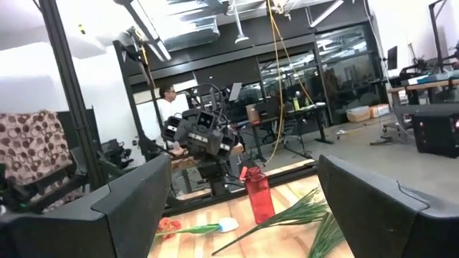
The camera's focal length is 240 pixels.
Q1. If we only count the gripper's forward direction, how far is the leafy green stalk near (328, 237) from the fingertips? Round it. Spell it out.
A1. Twenty-two centimetres.

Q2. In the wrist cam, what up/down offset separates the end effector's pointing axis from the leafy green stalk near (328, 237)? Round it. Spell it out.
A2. Down twenty-seven centimetres.

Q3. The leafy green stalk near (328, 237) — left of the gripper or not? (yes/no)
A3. No.

